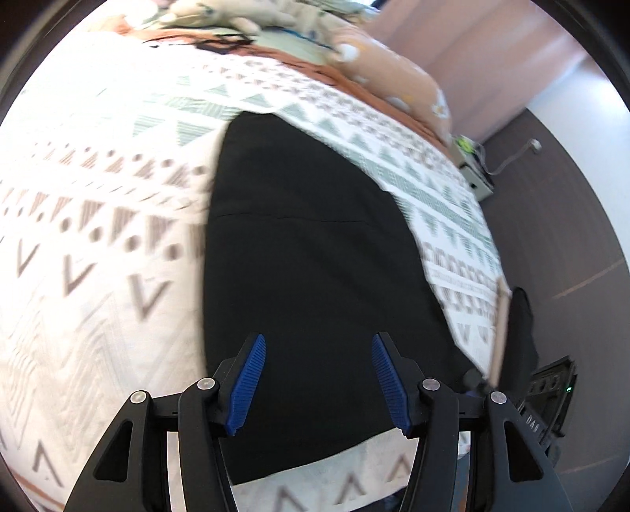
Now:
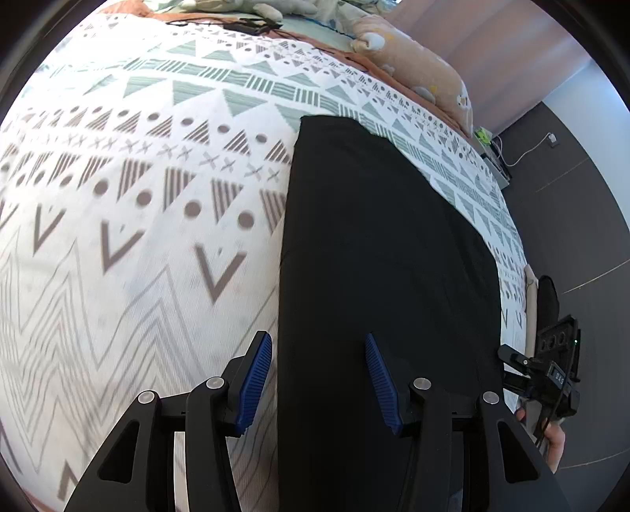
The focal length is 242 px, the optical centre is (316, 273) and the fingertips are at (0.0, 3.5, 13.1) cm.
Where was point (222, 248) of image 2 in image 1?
[153, 277]
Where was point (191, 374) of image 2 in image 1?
[125, 379]
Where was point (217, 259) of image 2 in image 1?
[148, 286]
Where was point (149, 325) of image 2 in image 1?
[96, 338]
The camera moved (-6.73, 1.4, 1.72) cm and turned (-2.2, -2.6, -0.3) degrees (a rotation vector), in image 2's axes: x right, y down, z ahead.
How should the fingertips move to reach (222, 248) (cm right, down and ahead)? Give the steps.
Match in image 1: (153, 277)
Lens distortion: too large to triangulate
Depth by eye ≈ 16.7 cm
Right of the camera ≈ -6.9 cm
Down from the camera ≈ -1.8 cm
Offset = (right, down, depth) - fingertips = (-6.9, -1.8, 16.7) - (0.0, 3.5, 13.1) = (-6.9, -5.3, 3.6) cm
Would the fingertips close on that exact spot? no
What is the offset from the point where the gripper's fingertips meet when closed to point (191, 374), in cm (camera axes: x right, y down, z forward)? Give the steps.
Match in image 1: (125, 379)
Lens distortion: too large to triangulate
Depth by eye ≈ 12.4 cm
Right of the camera ≈ -7.6 cm
Down from the camera ≈ 6.2 cm
Offset = (right, down, depth) - fingertips = (-7.6, 6.2, 12.4) - (0.0, 3.5, 13.1) = (-7.6, 2.7, -0.7) cm
Would the fingertips close on that exact spot? no
